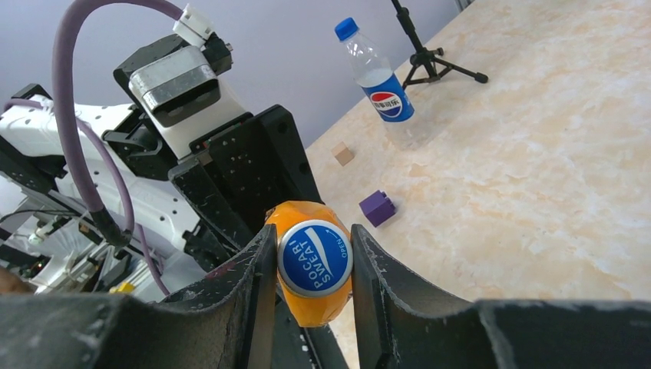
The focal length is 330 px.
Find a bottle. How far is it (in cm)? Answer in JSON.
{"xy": [374, 76], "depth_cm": 48.3}
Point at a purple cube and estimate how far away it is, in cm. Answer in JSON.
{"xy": [378, 207], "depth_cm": 48.5}
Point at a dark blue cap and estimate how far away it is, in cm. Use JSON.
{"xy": [346, 27], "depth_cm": 45.2}
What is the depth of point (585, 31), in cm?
51.1
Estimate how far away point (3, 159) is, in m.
0.414
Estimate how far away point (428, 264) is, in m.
0.412
